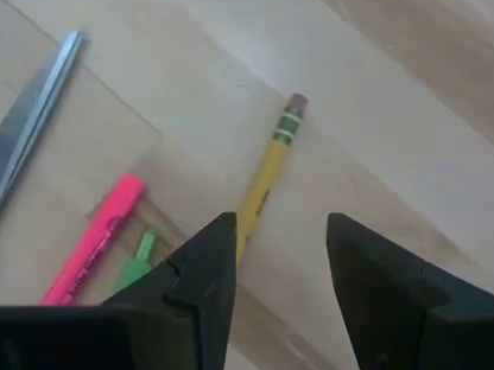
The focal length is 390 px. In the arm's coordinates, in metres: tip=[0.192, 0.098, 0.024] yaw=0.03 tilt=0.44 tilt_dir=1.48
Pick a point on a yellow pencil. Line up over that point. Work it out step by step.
Yellow pencil: pixel (289, 123)
Where the gripper would land: (268, 216)
Offset right in the picture ≈ 0.008 m
Offset up in the picture ≈ 0.038 m
Picture right, in the arm's axes = (cos(yaw), sin(yaw)) = (cos(0.03), sin(0.03)) = (1.000, 0.030)
Picture up, in the arm's axes = (-sin(yaw), cos(yaw)) = (-0.030, 1.000)
Move = offset right · picture right + offset up · picture up = 0.008 · (1.000, 0.030) + 0.038 · (-0.030, 1.000) = (0.007, 0.038) m
Target = tip + move = (0.192, 0.098) + (0.007, 0.038) = (0.199, 0.136) m
Length of the move = √(0.007² + 0.038²) = 0.039 m
Lined up before moving (within 0.02 m)? 0.039 ≥ 0.02, so no
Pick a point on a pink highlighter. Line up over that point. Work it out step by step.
Pink highlighter: pixel (115, 211)
Where the gripper would land: (268, 216)
Offset right in the picture ≈ -0.058 m
Offset up in the picture ≈ 0.003 m
Picture right, in the arm's axes = (cos(yaw), sin(yaw)) = (cos(0.03), sin(0.03)) = (1.000, 0.030)
Picture up, in the arm's axes = (-sin(yaw), cos(yaw)) = (-0.030, 1.000)
Move = offset right · picture right + offset up · picture up = -0.058 · (1.000, 0.030) + 0.003 · (-0.030, 1.000) = (-0.058, 0.001) m
Target = tip + move = (0.192, 0.098) + (-0.058, 0.001) = (0.134, 0.099) m
Length of the move = √((-0.058)² + 0.001²) = 0.058 m
Lined up before moving (within 0.02 m)? 0.058 ≥ 0.02, so no
